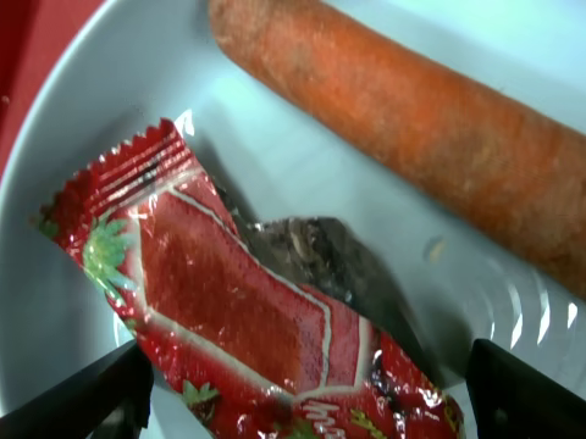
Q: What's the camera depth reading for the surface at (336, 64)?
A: Approximately 2.6 in.
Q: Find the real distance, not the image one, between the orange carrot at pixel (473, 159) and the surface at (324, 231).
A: Approximately 1.4 in.
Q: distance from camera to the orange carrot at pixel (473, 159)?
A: Approximately 2.5 in.
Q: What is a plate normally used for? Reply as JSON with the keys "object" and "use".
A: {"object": "plate", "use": "holding and serving food"}
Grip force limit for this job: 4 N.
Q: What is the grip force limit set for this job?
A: The grip force limit is 4 N.
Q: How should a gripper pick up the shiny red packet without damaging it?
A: Grip it gently, without crushing or tearing it.
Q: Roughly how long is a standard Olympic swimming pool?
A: An Olympic swimming pool is about 50 metres long.
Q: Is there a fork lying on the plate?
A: No, there isn't.
